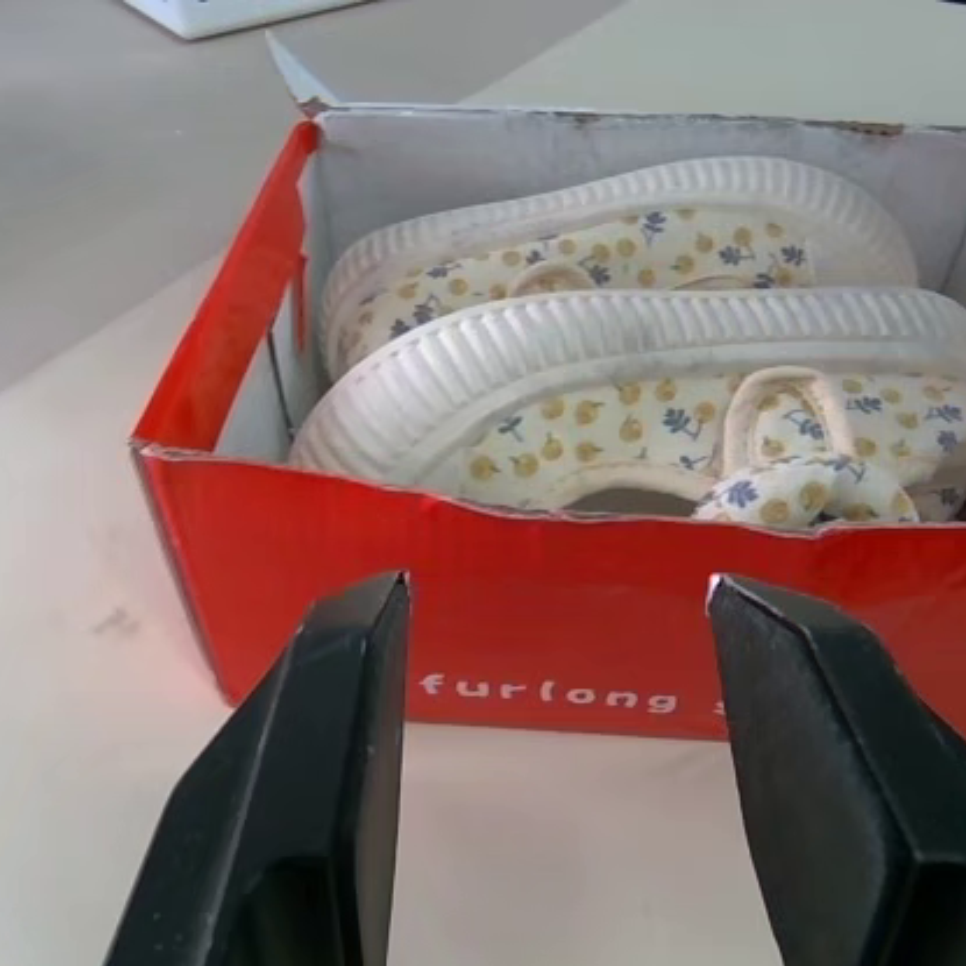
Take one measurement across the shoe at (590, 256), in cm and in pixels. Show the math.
Actual span ≈ 14.5 cm
Edges: (325, 299), (884, 209)
Span in the image = √((884 − 325)² + (299 − 209)²) = 566 px
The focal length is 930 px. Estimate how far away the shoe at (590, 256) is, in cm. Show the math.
Depth = focal length × actual span ÷ span in the image = 930 × 14.5 ÷ 566 = 23.8 cm
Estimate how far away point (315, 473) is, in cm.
14.1
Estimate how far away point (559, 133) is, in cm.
23.8
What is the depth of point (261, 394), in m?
0.20
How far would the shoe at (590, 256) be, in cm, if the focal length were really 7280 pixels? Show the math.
Depth = focal length × actual span ÷ span in the image = 7280 × 14.5 ÷ 566 = 186.5 cm
